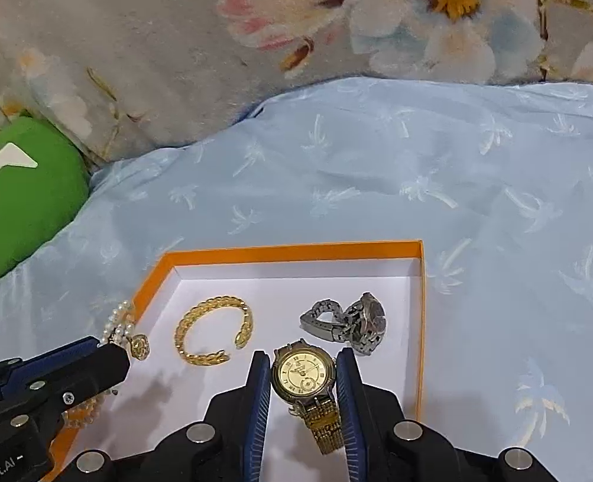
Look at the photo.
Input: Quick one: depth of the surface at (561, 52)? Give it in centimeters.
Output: 30.0
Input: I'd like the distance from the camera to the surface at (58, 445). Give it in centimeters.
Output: 16.7
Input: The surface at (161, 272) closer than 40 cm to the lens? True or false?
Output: true
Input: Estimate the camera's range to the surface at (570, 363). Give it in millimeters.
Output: 156
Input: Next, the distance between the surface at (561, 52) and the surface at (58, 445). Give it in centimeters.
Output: 58.9
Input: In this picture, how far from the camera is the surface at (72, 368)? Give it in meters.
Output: 0.121
